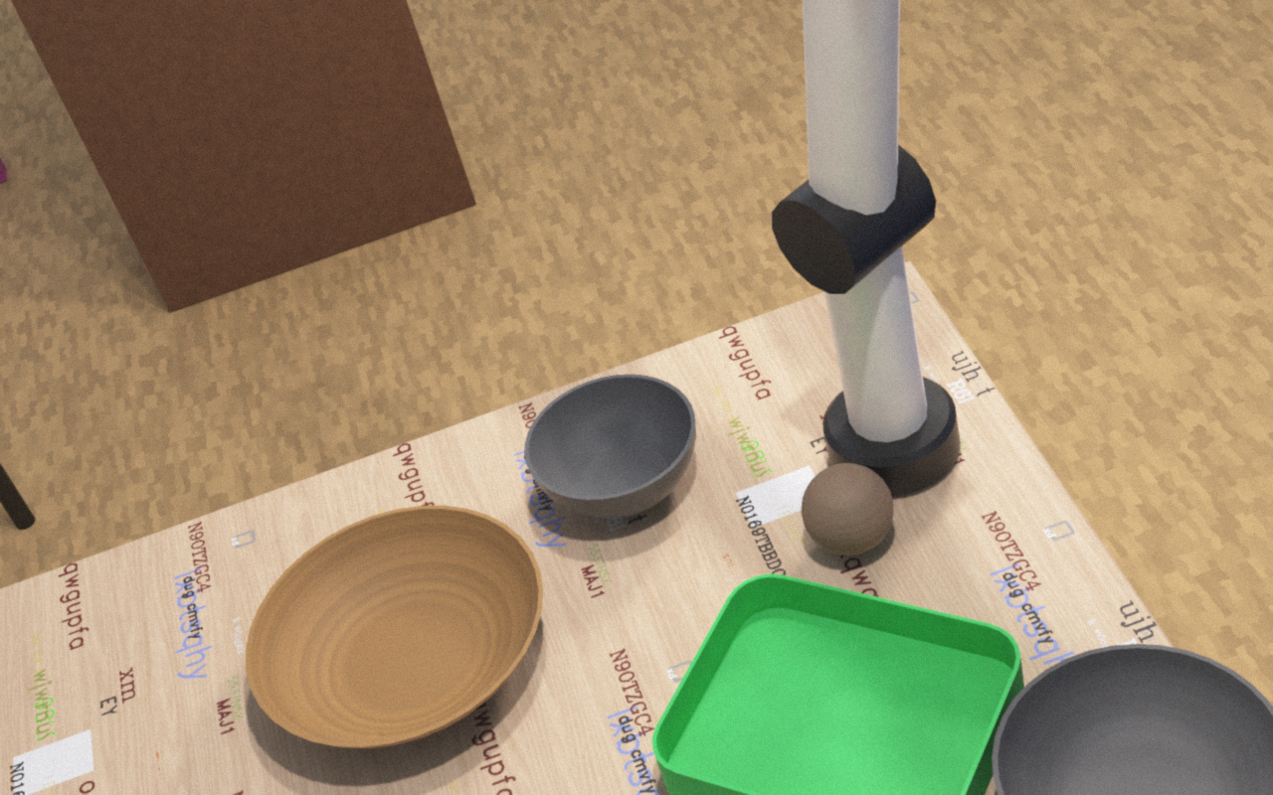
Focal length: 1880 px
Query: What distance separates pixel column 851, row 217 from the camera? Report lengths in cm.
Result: I'd estimate 105.9 centimeters.
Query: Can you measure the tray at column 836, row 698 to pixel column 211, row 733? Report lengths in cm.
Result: Looks like 39.4 centimeters.
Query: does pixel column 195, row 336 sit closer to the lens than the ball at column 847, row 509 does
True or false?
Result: false
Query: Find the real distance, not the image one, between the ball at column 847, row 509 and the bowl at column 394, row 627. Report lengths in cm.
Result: It's about 30.2 centimeters.
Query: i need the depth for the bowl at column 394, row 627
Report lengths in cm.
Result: Maybe 120.7 centimeters.
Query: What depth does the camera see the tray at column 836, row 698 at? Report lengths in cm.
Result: Roughly 109.4 centimeters.
